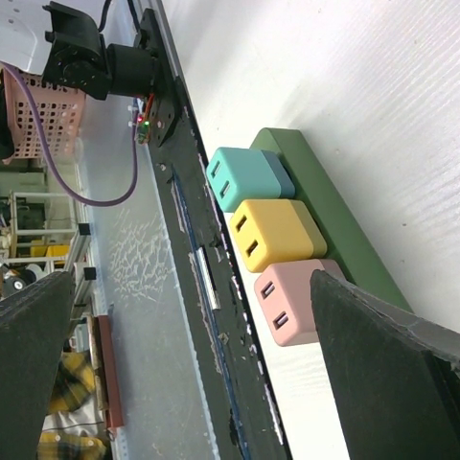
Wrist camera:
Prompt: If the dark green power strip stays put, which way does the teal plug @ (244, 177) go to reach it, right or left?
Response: right

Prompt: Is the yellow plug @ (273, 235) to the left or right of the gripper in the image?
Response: right

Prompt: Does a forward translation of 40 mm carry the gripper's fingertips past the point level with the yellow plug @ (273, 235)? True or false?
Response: False

